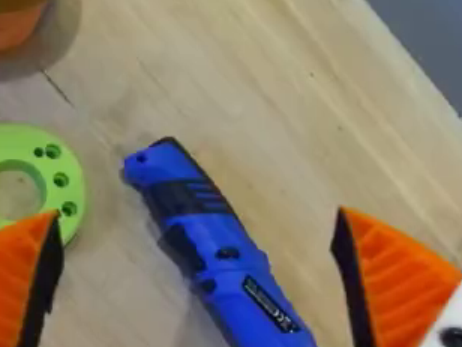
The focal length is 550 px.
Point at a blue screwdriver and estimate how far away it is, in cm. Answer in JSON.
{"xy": [222, 278], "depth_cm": 35.4}
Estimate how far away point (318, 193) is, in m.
0.46
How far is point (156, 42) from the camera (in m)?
0.43
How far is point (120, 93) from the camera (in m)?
0.40
